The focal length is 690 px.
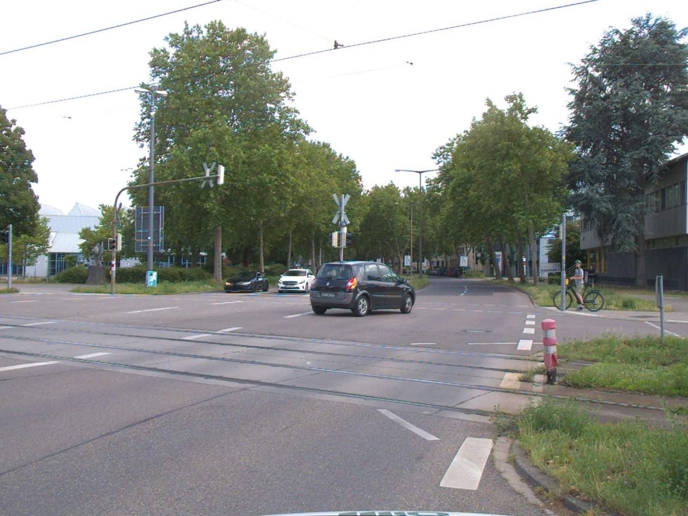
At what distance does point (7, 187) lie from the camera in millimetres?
50708

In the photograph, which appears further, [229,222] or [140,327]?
[229,222]

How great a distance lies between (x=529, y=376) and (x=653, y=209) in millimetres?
48603

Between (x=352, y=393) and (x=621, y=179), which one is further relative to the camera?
(x=621, y=179)

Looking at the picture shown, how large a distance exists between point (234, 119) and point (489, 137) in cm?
1932

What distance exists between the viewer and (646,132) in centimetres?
4518

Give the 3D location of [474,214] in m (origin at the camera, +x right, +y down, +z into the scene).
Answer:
(12.61, -4.04, 67.07)

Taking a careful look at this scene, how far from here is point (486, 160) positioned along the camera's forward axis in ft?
155

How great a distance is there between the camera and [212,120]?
50.3 m

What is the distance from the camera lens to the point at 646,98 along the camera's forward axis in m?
44.2

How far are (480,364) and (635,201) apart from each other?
39665 millimetres

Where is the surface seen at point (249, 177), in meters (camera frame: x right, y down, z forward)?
(-6.40, -5.18, 47.13)

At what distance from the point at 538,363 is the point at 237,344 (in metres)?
5.69

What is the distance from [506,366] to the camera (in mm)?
10807

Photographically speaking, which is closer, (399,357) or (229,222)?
(399,357)

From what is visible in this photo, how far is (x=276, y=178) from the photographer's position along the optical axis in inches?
1834

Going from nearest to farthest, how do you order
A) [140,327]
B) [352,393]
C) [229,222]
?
[352,393]
[140,327]
[229,222]

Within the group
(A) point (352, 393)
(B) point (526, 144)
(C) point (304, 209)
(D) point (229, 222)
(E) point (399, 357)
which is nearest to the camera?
(A) point (352, 393)

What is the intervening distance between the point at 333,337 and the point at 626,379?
7.18 metres

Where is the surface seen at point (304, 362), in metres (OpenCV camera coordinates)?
(-0.62, 1.56, 10.89)

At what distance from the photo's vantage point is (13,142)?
186 feet

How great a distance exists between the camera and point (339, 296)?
65.5ft

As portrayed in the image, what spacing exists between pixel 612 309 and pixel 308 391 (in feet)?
68.3
